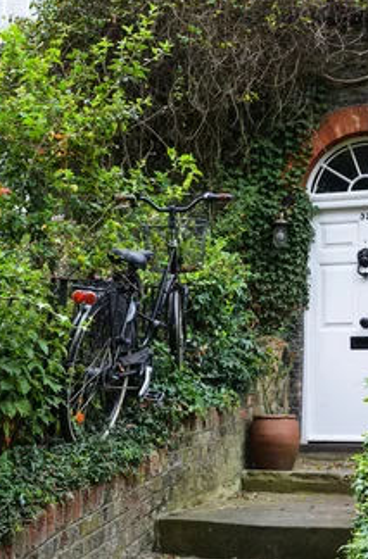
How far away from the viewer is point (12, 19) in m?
9.73

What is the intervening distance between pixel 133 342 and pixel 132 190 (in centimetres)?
194

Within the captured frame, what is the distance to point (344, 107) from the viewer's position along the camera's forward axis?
8.78 metres

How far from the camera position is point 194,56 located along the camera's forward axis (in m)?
8.56

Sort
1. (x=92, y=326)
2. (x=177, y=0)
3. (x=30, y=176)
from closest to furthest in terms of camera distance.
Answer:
1. (x=92, y=326)
2. (x=30, y=176)
3. (x=177, y=0)

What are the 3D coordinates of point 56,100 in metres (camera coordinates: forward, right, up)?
(6.56, -0.94, 1.32)

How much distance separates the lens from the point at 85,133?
671cm

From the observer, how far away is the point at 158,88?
29.1 feet

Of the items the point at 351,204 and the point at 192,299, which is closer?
the point at 192,299

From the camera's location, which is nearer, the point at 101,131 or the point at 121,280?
the point at 121,280

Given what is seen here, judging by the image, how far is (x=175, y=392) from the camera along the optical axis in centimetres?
581

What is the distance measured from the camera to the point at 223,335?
6.79 metres

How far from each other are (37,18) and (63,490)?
21.0ft

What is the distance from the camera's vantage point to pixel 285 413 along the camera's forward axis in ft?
26.2

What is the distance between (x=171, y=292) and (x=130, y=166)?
3.30 metres

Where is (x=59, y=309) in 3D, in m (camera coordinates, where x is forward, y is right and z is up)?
(4.62, -0.65, -0.16)

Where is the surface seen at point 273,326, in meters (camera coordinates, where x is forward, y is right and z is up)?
(8.55, 0.88, -0.47)

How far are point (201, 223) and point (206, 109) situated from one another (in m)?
1.15

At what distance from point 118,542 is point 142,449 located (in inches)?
22.2

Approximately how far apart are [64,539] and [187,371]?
2.10 metres

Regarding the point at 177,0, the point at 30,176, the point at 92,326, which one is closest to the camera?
the point at 92,326

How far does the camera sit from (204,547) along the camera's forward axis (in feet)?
17.3

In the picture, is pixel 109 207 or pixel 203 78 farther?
pixel 203 78
